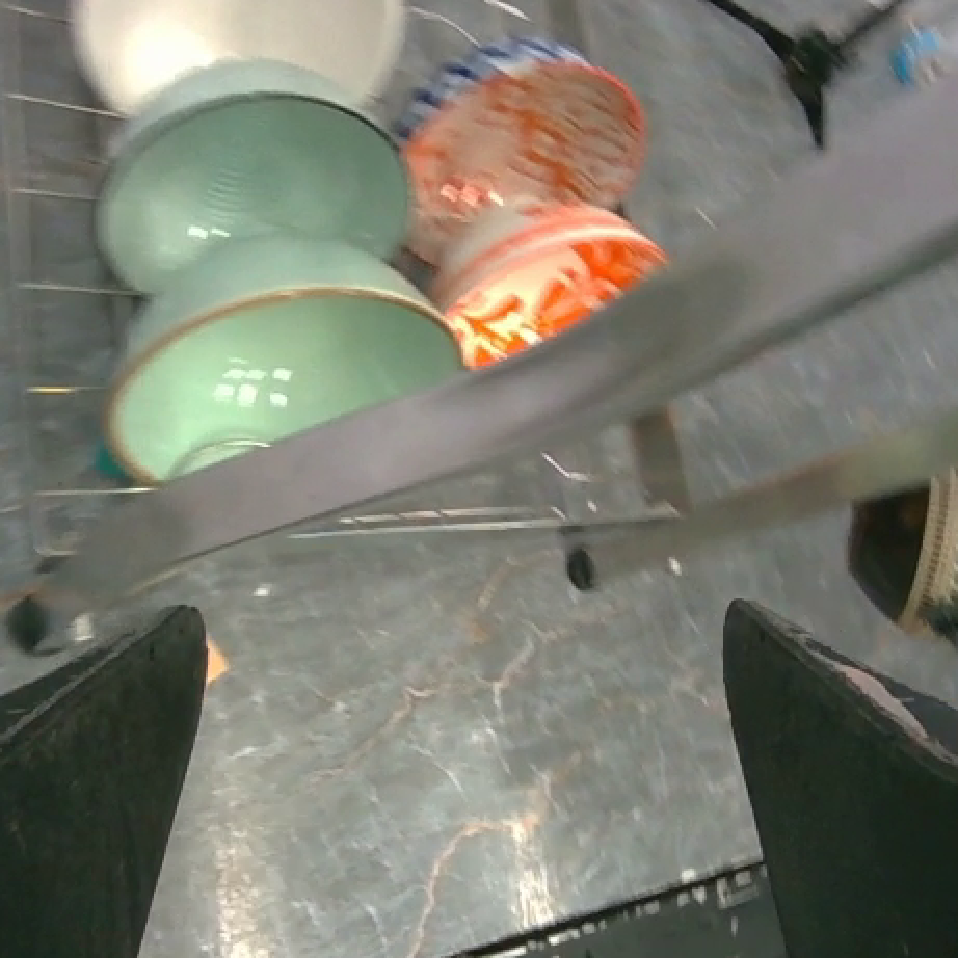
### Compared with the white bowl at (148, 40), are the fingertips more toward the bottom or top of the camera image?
The fingertips are nearer the bottom of the camera image than the white bowl at (148, 40).

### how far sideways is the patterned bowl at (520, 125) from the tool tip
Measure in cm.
Looks like 2.5 centimeters right.

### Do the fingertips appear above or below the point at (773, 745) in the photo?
In the photo, the fingertips are above the point at (773, 745).

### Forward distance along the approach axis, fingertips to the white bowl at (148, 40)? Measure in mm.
Approximately 256 millimeters.

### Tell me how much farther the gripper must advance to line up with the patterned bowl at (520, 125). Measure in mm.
277 millimeters more.

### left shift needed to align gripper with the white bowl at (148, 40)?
Yes.

